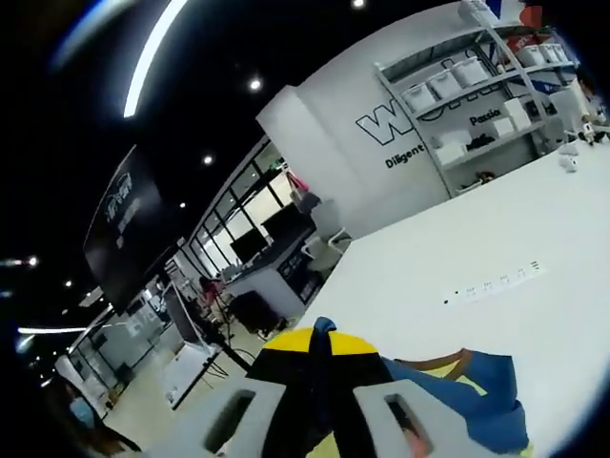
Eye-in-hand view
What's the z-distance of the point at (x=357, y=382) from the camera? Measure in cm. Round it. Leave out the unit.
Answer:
6
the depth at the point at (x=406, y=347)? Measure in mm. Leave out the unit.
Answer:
321
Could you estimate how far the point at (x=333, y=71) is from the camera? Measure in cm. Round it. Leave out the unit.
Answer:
198
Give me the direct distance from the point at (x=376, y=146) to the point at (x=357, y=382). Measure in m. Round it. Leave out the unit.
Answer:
2.61
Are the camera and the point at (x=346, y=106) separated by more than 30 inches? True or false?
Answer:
true
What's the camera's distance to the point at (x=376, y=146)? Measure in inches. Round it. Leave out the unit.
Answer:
89
